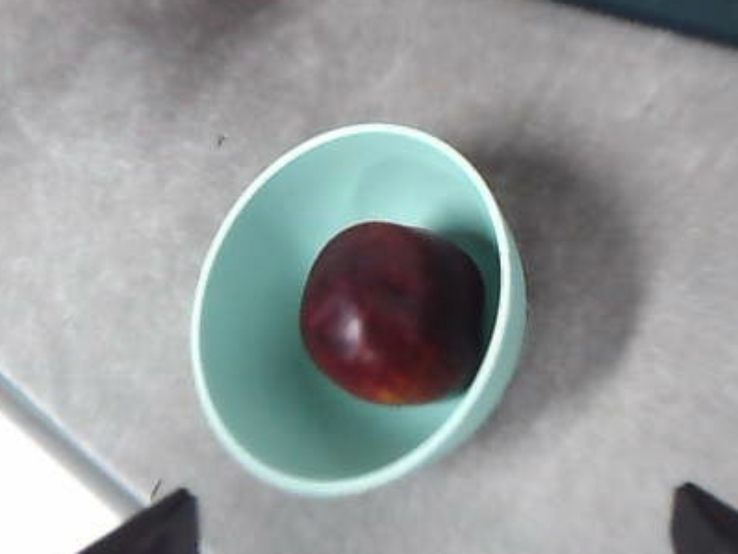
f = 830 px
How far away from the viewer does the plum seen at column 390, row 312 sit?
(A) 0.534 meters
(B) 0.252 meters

(B) 0.252 meters

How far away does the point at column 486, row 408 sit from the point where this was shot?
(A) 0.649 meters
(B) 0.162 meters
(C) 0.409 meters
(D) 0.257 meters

(D) 0.257 meters

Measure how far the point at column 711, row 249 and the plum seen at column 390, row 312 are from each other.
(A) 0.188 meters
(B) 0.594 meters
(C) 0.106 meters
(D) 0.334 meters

(C) 0.106 meters

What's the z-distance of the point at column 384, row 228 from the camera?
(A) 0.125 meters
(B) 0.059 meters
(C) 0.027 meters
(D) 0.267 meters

(D) 0.267 meters

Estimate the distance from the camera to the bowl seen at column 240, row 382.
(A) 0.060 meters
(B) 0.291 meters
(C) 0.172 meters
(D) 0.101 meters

(B) 0.291 meters

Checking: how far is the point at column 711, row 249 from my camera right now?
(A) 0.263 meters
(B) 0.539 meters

(A) 0.263 meters

